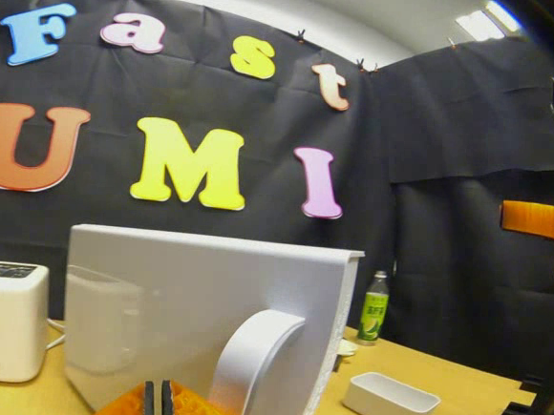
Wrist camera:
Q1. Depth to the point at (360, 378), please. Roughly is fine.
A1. Roughly 0.37 m.

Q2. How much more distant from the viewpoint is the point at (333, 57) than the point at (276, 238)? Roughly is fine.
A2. I'd say 0.41 m.

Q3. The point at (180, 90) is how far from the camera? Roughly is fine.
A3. Approximately 0.87 m.

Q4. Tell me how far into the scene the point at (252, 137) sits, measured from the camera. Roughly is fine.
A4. It's 0.97 m away.

